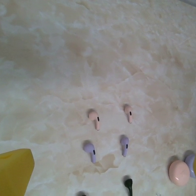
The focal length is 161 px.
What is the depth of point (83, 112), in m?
0.275
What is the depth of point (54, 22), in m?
0.287
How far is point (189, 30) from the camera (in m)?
0.497
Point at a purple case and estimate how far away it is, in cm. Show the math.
Location: (189, 159)
Edge pixels: (189, 155), (190, 176)
Apparent size = √((190 - 189)² + (176 - 155)²) = 21 px
True size ≈ 4.4 cm
Depth = focal length · true size / apparent size = 161 · 4.4 / 21 = 33.7 cm
